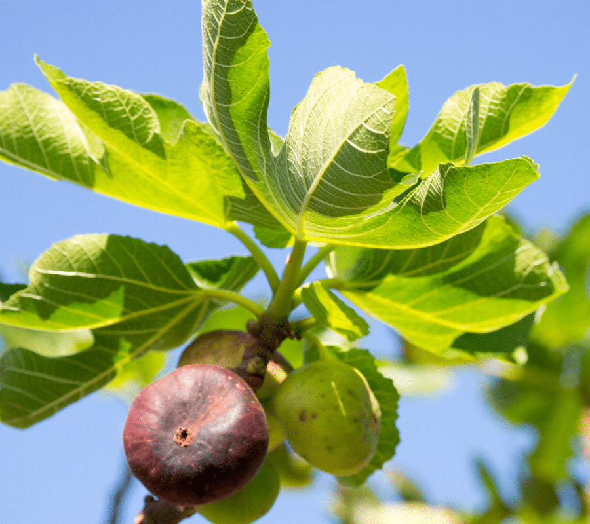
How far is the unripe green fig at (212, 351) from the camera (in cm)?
86.3
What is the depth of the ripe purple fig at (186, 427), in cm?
80.1
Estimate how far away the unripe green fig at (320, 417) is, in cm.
83.5
